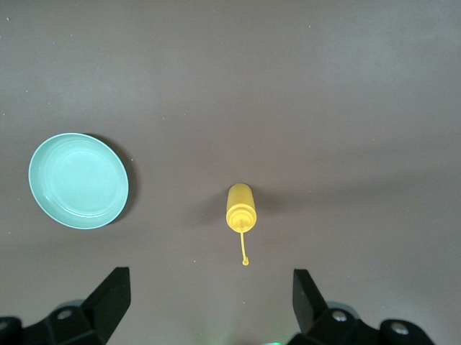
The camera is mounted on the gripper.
Judging by the image, how wide do you think the plate is? (in inches)
7.8

